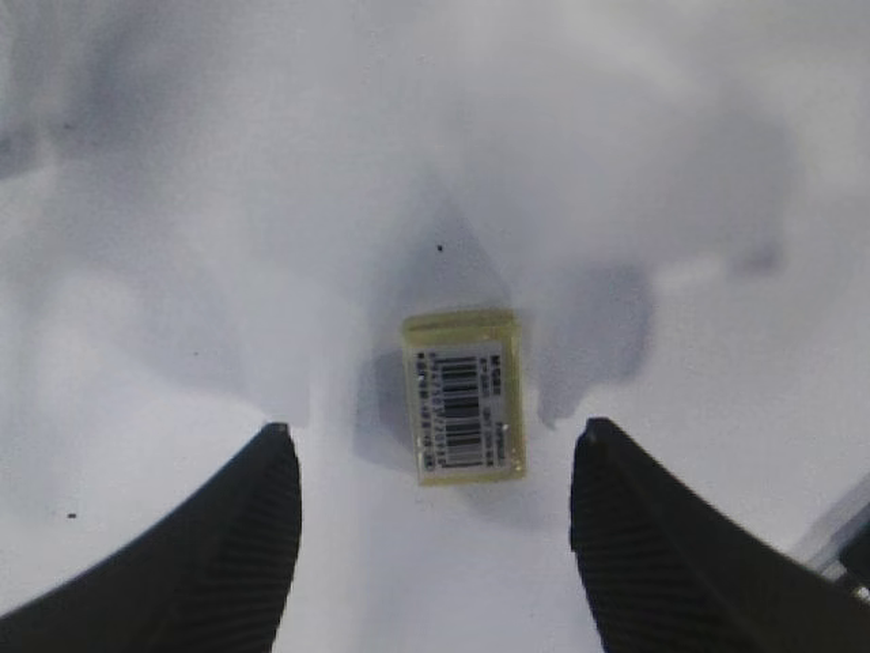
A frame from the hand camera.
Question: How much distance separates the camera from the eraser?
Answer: 0.126 m.

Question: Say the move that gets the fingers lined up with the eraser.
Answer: Right 0.006 m / up 0.005 m.

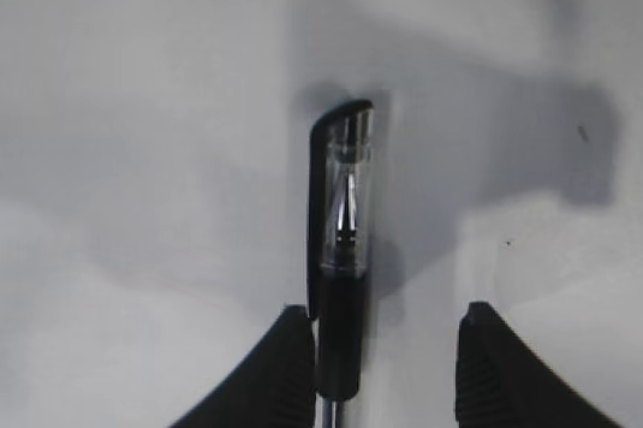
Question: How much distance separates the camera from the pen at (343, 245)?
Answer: 0.126 m.

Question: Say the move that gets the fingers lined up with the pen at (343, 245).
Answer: Left 0.008 m / up 0.012 m.

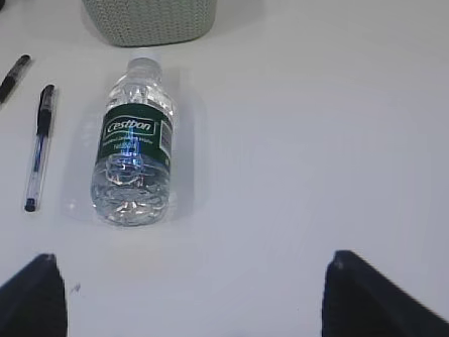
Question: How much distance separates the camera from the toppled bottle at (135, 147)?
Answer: 0.371 m.

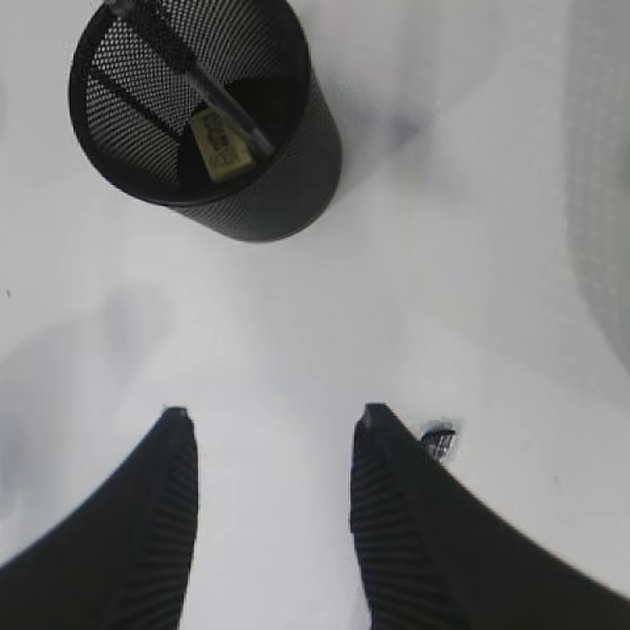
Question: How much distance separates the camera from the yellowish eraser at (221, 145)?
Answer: 0.298 m.

